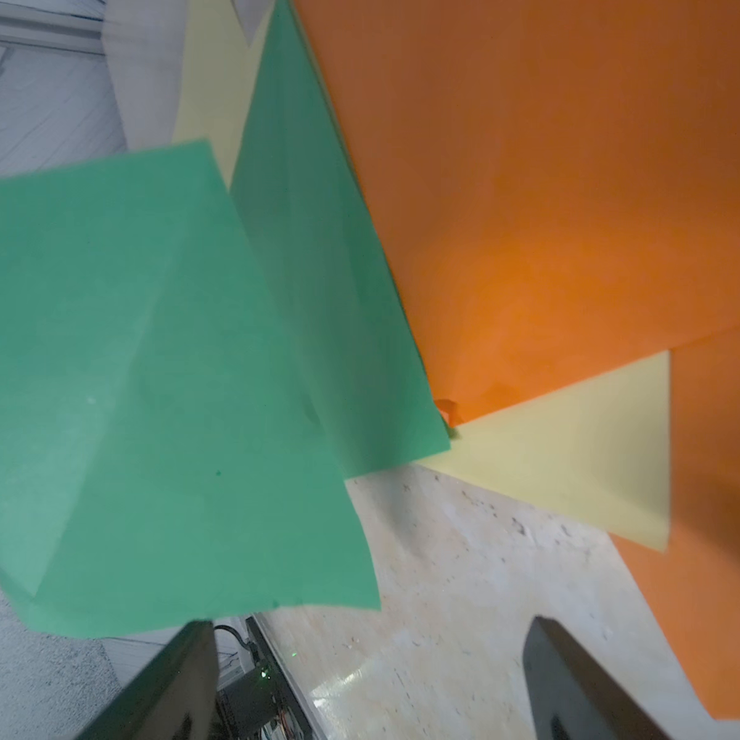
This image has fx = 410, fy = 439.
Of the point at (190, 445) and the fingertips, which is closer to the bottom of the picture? The fingertips
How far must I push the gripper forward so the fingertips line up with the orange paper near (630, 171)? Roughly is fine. 3 cm
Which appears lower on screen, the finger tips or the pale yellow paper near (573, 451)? The finger tips
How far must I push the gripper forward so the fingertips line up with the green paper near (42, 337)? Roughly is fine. 4 cm
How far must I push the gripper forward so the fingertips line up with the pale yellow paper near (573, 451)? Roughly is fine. 3 cm
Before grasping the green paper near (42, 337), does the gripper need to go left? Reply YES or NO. YES
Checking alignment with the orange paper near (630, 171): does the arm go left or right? Right
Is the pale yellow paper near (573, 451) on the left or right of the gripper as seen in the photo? Right
